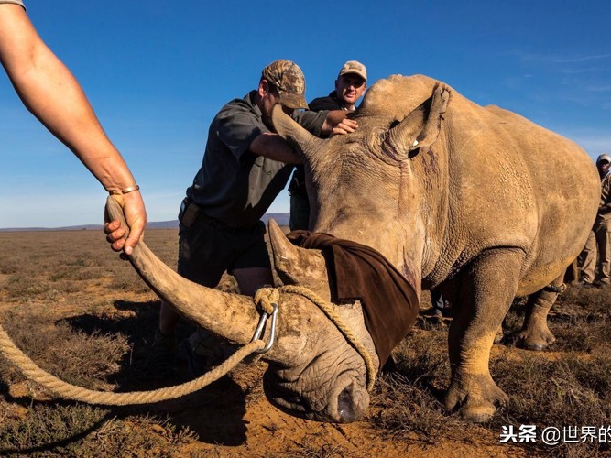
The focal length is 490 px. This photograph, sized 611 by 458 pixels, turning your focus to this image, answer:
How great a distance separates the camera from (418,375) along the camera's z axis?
14.5 ft

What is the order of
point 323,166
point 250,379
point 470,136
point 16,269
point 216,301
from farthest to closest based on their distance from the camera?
point 16,269 → point 250,379 → point 470,136 → point 323,166 → point 216,301

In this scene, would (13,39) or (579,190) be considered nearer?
(13,39)

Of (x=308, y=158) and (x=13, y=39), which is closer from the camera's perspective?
(x=13, y=39)

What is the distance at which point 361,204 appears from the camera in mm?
2726

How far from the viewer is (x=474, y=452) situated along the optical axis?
3134 mm

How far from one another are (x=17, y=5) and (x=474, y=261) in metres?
3.07

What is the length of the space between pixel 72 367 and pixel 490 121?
436 cm

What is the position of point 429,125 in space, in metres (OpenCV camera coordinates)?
(0.75, -0.62, 2.96)

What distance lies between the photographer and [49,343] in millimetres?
5312

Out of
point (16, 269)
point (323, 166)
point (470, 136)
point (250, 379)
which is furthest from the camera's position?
point (16, 269)

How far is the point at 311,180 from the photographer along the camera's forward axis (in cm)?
309

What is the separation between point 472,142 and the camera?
3678 mm

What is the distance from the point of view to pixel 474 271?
3.57 meters

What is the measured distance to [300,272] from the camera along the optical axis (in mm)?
2103

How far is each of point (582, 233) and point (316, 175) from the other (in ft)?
11.4

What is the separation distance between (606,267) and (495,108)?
6523 mm

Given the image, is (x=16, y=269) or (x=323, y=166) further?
(x=16, y=269)

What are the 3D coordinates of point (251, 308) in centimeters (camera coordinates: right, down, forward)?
(-22, 32, 202)

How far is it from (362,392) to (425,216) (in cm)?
139

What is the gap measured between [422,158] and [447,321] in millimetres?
4111

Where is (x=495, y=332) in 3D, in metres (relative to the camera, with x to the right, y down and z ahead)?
(1.44, 0.78, 3.72)

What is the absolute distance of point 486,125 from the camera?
4.02 m
